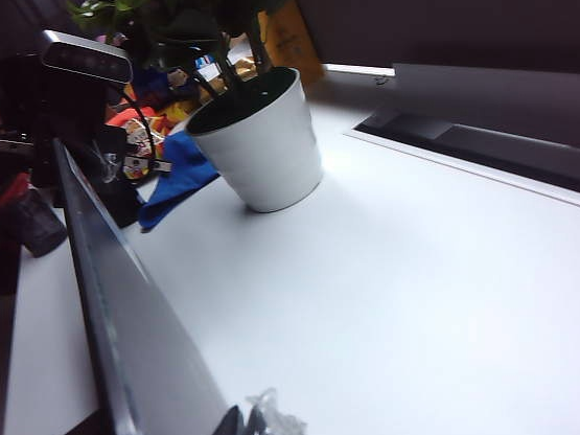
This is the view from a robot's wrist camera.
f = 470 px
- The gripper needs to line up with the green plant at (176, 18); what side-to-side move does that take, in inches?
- 4.0 in to the left.
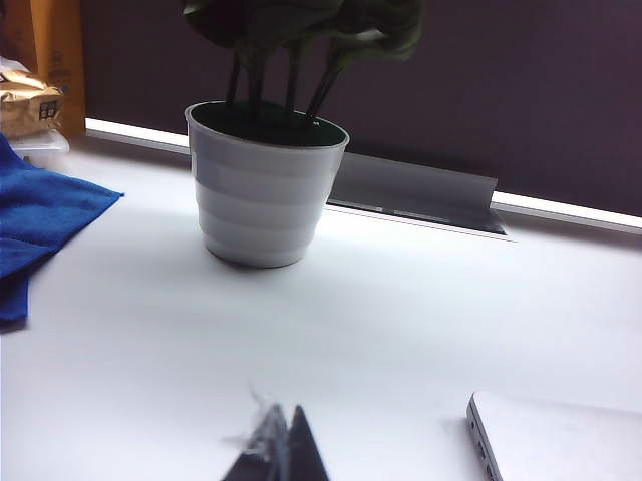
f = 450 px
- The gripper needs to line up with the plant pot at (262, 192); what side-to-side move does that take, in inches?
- 2.0 in to the left.
